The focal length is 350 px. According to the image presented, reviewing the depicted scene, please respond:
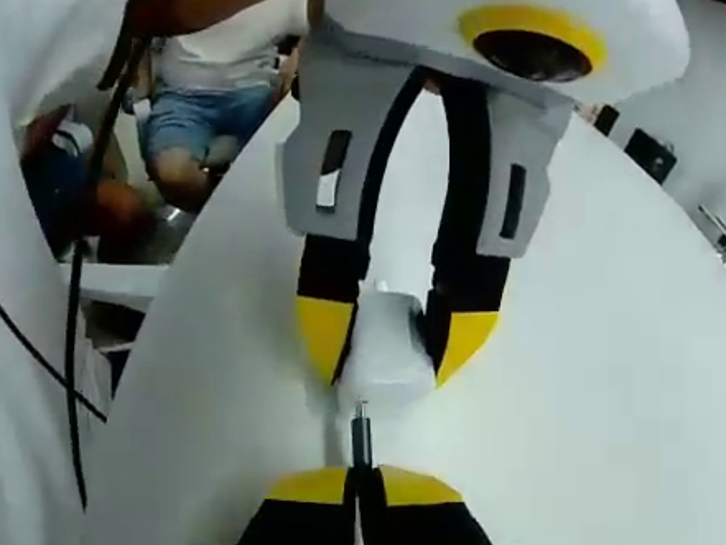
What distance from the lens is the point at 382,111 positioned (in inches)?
3.80

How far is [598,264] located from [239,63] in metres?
1.036

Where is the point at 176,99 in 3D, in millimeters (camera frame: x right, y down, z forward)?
(-529, -519, 812)

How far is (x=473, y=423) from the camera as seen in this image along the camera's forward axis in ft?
0.500

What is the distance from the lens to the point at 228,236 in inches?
8.35

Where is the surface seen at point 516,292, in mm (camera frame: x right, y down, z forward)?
(110, 12, 233)

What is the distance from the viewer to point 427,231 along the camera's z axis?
26.0 cm

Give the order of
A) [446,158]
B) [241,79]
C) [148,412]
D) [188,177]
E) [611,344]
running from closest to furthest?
[148,412] → [611,344] → [446,158] → [188,177] → [241,79]

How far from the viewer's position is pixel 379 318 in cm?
14.5

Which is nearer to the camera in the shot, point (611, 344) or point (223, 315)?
point (223, 315)

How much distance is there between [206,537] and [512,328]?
7.98 inches

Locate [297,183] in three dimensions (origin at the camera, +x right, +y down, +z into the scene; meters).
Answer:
(-0.020, -0.028, 0.106)

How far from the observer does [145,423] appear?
4.67 inches

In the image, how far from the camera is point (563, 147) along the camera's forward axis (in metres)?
0.653

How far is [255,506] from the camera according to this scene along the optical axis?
4.22 inches

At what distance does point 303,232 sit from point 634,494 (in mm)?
236

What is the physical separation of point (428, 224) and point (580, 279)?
0.150m

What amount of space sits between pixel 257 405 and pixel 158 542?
76mm

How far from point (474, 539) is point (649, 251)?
53.6 cm

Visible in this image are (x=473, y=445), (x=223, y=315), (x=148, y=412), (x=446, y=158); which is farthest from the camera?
(x=446, y=158)

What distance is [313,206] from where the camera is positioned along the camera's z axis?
0.357 feet

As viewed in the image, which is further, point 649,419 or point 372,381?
point 649,419

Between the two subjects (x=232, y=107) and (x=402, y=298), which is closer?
(x=402, y=298)
